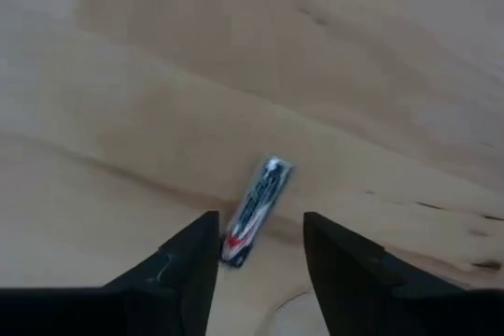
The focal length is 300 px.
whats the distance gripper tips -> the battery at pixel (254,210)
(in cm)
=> approx 2.6 cm
